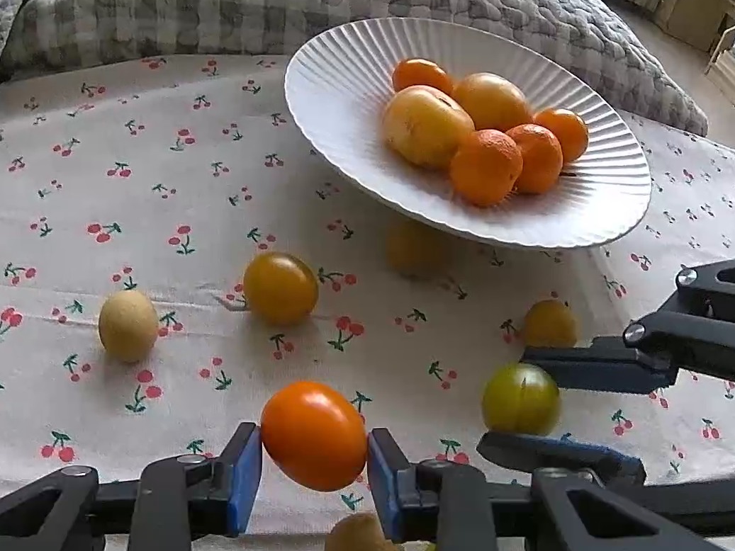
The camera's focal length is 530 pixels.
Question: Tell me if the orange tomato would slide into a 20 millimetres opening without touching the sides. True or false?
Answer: False.

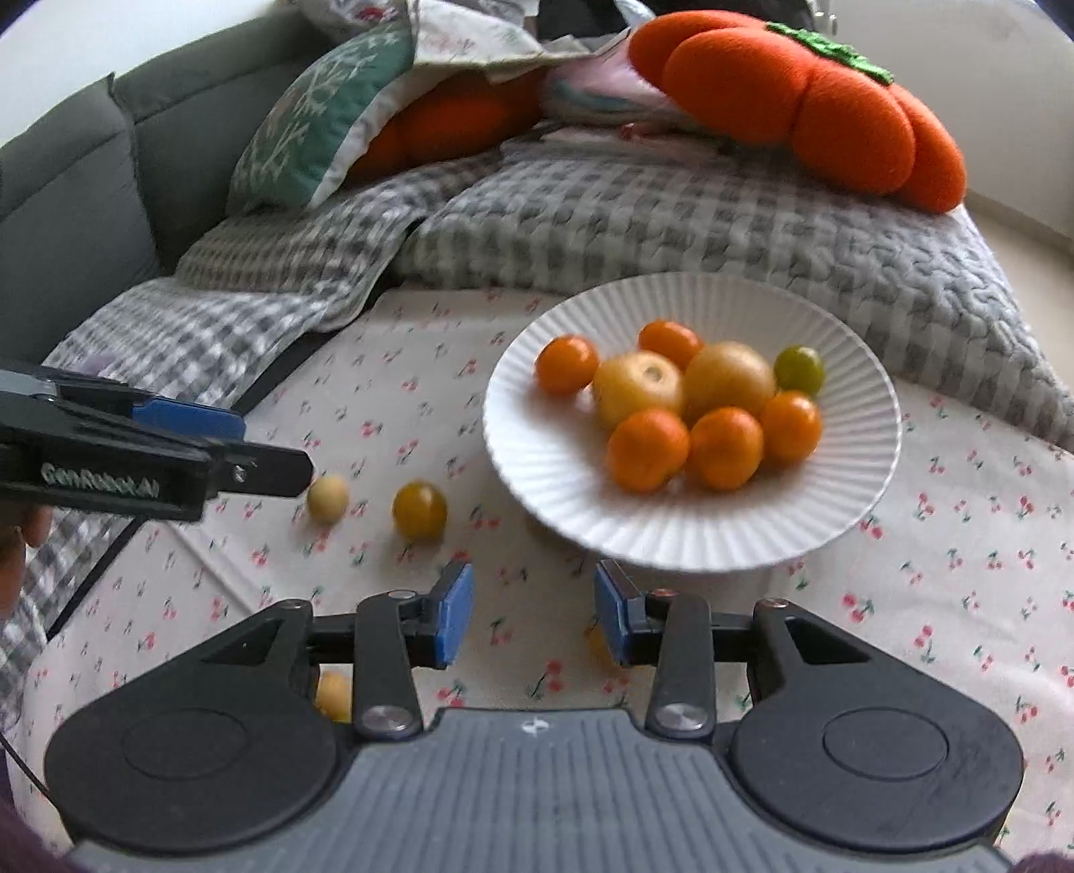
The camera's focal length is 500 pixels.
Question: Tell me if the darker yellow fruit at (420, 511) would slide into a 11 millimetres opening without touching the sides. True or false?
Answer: False.

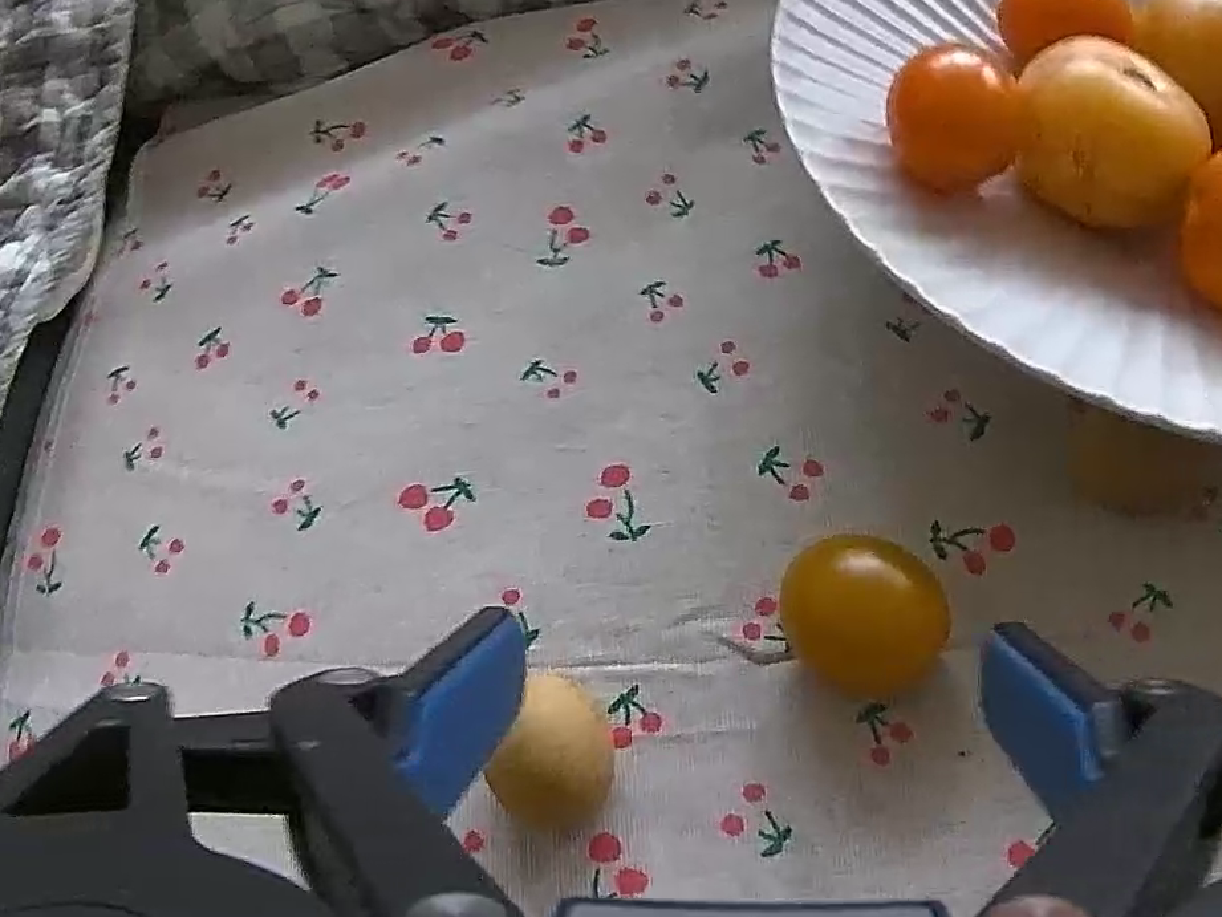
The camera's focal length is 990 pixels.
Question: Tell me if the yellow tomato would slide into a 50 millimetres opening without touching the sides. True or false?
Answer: True.

